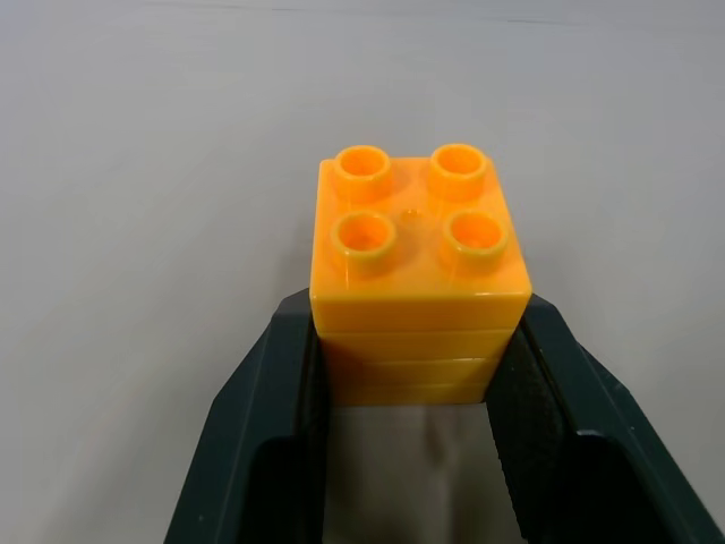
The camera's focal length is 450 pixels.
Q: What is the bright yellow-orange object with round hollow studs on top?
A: It is a toy building block.
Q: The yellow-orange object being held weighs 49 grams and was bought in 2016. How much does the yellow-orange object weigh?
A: The yellow-orange object weighs 49 grams.
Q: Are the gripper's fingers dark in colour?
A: Yes, they're dark.
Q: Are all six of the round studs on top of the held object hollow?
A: There are only four studs.
Q: What's the z-distance of the cube at pixel x=417, y=272 from the camera in millimeters?
A: 66mm
